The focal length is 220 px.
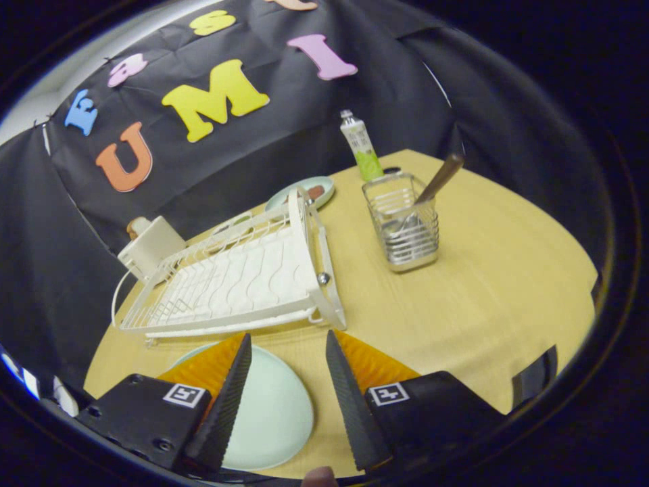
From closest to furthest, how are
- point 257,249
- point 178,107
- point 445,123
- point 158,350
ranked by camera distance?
point 158,350 → point 257,249 → point 178,107 → point 445,123

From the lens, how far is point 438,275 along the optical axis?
0.778ft

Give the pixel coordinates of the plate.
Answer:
[270, 412]

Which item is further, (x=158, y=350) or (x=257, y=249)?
(x=257, y=249)

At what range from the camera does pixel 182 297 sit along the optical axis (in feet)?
1.27

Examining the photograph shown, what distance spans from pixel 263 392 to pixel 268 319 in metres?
0.09

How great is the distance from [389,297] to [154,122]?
1.01m

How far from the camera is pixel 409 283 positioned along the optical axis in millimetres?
245

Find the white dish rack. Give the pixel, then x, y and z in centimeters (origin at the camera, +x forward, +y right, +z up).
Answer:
(236,281), at (37.0, -15.8, -7.9)

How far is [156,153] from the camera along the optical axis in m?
0.60

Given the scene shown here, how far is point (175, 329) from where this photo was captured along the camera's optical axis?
0.22 m

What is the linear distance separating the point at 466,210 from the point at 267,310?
0.36 m

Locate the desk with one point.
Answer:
[493,271]

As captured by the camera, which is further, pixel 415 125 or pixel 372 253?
pixel 415 125

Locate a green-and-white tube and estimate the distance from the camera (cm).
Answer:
(362, 145), 46.6 cm

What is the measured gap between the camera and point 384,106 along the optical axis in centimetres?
66.1

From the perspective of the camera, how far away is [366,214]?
0.43m

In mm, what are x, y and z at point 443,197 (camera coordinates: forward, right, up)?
(381, 242, 104)

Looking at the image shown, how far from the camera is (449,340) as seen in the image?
0.16m

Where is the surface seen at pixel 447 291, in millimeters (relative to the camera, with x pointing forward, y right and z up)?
(211, 142, -60)

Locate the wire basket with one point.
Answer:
(401,227)

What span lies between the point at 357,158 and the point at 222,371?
1.787 ft

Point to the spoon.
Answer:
(439, 180)
